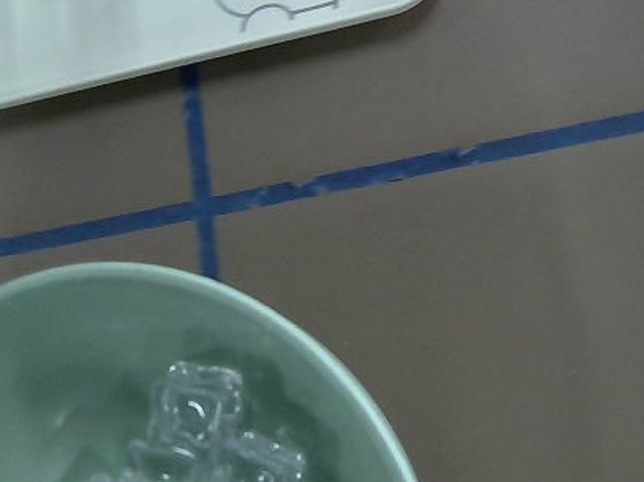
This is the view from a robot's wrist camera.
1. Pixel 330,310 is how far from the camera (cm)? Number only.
34.6
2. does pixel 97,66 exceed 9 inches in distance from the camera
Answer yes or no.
yes
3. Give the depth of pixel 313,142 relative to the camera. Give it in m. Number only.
0.358
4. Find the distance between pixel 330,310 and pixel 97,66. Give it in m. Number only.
0.179
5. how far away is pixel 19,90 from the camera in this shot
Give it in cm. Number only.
38.7
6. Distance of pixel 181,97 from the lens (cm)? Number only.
37.5
